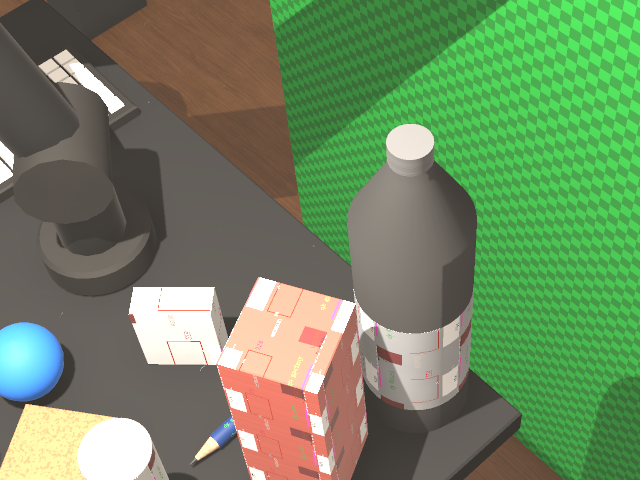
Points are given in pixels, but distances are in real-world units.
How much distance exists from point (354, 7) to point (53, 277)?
57.9 cm

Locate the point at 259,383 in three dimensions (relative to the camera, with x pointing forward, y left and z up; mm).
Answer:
(754, 40, -96)

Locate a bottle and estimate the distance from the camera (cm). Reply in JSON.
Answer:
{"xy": [413, 285], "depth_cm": 75.5}

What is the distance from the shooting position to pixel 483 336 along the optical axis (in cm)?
169.7

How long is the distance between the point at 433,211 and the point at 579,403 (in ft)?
3.07

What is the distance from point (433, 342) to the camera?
0.82 m

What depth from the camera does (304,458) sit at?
82.7 centimetres

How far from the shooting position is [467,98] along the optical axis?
133.9cm

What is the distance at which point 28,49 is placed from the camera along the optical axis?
124.0 centimetres

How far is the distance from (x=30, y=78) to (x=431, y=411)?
407 mm

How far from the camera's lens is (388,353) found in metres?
0.84

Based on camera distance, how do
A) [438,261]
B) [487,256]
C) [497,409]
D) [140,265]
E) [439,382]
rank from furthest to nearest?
[487,256] → [140,265] → [497,409] → [439,382] → [438,261]

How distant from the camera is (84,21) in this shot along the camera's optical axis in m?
2.42

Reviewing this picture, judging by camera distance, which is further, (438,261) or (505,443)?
(505,443)

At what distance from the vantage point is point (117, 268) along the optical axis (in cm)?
101.3

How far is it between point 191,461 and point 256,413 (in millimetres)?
152

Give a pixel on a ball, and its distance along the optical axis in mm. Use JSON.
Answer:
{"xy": [28, 361], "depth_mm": 929}

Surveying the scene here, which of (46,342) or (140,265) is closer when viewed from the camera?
(46,342)

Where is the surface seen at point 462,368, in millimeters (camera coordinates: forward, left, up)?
(880, -111, -100)
